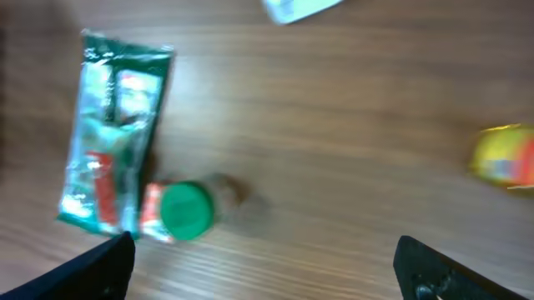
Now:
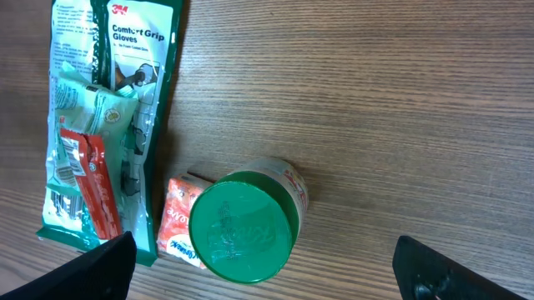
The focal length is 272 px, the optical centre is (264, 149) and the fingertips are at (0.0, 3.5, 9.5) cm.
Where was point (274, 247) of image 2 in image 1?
[199, 221]
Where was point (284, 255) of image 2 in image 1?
[204, 225]
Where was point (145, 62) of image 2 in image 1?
[141, 109]
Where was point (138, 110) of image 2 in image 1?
[134, 140]
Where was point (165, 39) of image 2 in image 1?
[154, 96]
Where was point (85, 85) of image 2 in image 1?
[101, 123]
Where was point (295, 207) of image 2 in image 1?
[218, 202]
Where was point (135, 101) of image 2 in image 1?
[132, 134]
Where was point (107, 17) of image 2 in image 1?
[118, 81]
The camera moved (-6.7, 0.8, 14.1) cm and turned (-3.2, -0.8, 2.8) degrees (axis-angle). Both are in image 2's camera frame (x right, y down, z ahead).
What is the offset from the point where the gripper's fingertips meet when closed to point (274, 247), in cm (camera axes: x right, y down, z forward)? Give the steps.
In image 1: (199, 221)
Lens distortion: small
Corrected for the turn = (199, 221) rotated by (3.2, 0.8, -2.8) degrees = (207, 208)
Shift in x = 207 - 274 = -67 px
Pixels from centre = 207 - 264 = -57 px
Depth = (focal length * move right - pixels from centre * move ahead) / shift = (272 * (-6.7) - (-57) * 14.1) / (-67) = (-1822.4 - (-803.7)) / (-67) = -1018.7 / (-67) = 15.2 cm
Right of the camera = (x - centre x) * depth / focal length = (274 - 264) * 15.2 / 272 = 0.6 cm
Down from the camera = (y - centre y) * depth / focal length = (247 - 149) * 15.2 / 272 = 5.5 cm
From the fingertips = (right, down, depth) - fingertips = (0.6, 5.5, 15.2) - (0.0, 3.5, 9.5) = (0.6, 2.0, 5.7) cm
Between the fingers? no
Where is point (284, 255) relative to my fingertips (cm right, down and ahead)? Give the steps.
In image 1: (204, 225)
Lens distortion: small
Corrected for the turn = (204, 225) rotated by (3.2, 0.8, -2.8) degrees = (212, 211)
Shift in x = 212 - 284 = -72 px
Pixels from centre = 212 - 264 = -52 px
Depth = (focal length * move right - pixels from centre * move ahead) / shift = (272 * (-6.7) - (-52) * 14.1) / (-72) = (-1822.4 - (-733.2)) / (-72) = -1089.2 / (-72) = 15.1 cm
Right of the camera = (x - centre x) * depth / focal length = (284 - 264) * 15.1 / 272 = 1.1 cm
Down from the camera = (y - centre y) * depth / focal length = (255 - 149) * 15.1 / 272 = 5.9 cm
From the fingertips = (right, down, depth) - fingertips = (1.1, 5.9, 15.1) - (0.0, 3.5, 9.5) = (1.1, 2.4, 5.6) cm
Between the fingers? no
